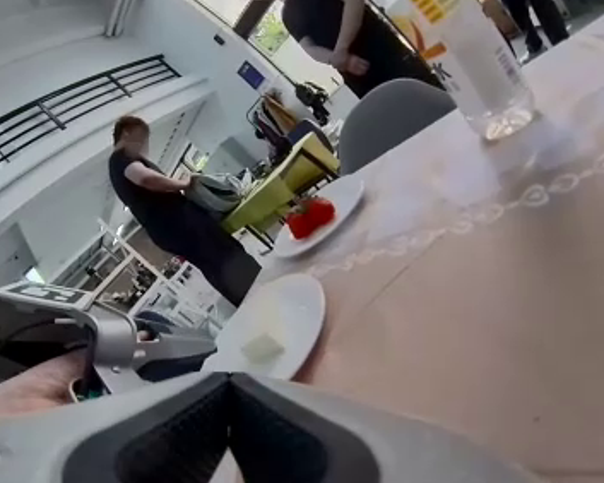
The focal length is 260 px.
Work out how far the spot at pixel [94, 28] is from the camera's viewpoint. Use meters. Somewhere near 2.76 m.
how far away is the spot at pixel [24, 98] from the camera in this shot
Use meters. Roughly 1.84 m from the viewpoint.
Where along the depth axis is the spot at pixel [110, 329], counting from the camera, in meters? Approximately 0.13 m.
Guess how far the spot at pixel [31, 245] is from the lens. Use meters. I'd say 2.21 m.
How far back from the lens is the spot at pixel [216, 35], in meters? That's 3.26 m.
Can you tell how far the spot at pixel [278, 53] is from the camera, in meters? Estimated at 3.45 m.
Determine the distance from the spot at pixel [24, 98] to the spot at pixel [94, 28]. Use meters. It's about 2.09 m.
